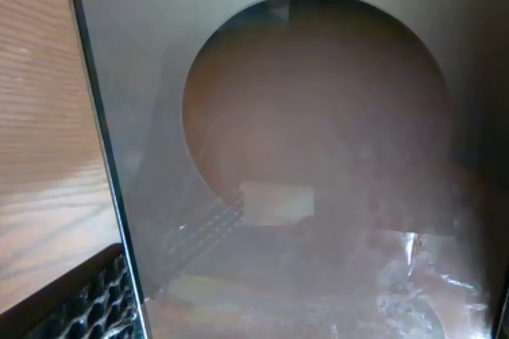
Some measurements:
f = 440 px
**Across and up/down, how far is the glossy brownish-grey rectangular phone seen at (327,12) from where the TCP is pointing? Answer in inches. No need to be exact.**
0 right; 2 up

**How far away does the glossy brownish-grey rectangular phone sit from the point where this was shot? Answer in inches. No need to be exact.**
3

